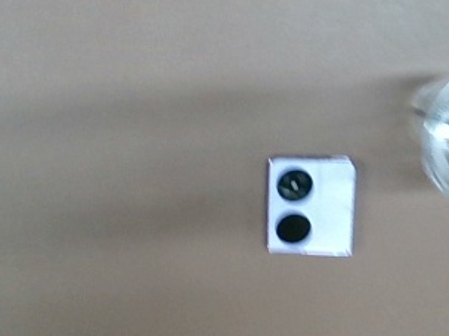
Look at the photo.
> Am I right that the lavender-pink phone near column 310, row 204 is wider than 3.9 cm? Return a boolean.
True
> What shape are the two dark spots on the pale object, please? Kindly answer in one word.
Round
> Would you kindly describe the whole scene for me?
A pale, white-to-lavender object with two dark round spots along one side lies on a plain brown surface. A clear, shiny object is partly visible at the right edge. The picture is somewhat blurry, with soft shadows across the surface.
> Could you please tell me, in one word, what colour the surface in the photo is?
Brown
